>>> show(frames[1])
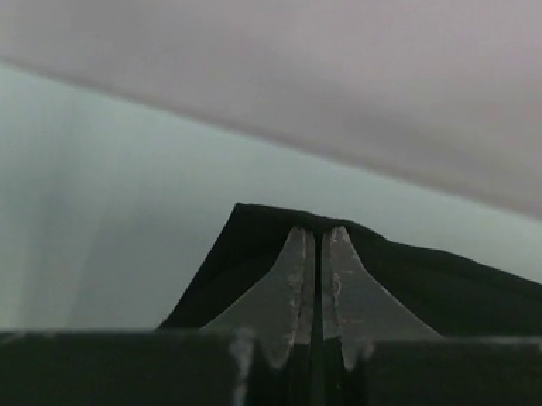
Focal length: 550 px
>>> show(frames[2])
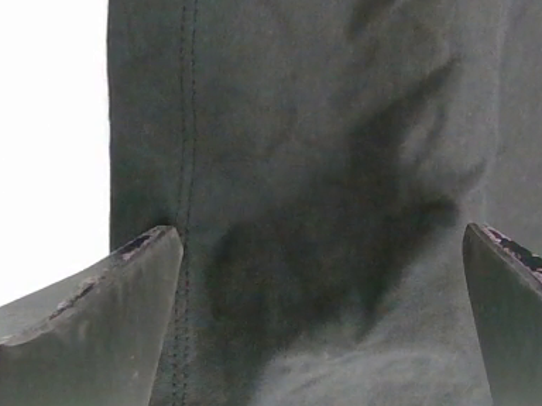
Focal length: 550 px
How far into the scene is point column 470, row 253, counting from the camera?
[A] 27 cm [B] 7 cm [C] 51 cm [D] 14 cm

D

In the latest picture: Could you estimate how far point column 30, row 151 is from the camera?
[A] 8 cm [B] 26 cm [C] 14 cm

C

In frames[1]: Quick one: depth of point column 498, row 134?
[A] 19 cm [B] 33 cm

B

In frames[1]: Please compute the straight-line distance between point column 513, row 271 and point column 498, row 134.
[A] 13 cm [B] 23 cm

A

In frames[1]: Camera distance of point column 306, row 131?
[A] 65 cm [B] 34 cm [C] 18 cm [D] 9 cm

B

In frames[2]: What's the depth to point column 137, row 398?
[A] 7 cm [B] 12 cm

B

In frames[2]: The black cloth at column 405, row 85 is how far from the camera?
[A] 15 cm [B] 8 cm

A

